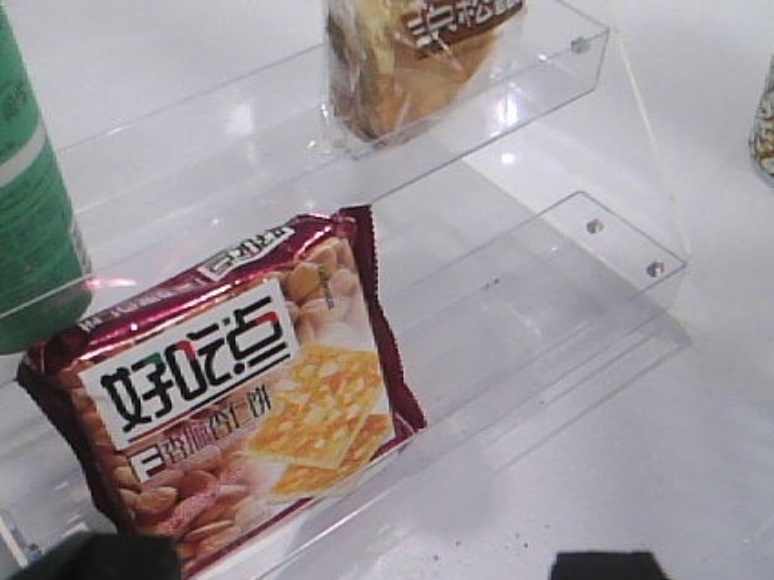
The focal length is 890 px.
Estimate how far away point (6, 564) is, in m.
0.401
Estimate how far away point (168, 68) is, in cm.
64.8
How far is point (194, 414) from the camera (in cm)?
33.6
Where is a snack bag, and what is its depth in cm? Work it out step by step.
Pixel: (230, 396)
Opposite edges: (88, 475), (382, 312)
Size in the image = sqrt((382 - 88)^2 + (475 - 312)^2) = 336 px
Physical size ≈ 13.4 cm
Depth = focal length * physical size / size in the image = 890 * 13.4 / 336 = 35.5 cm
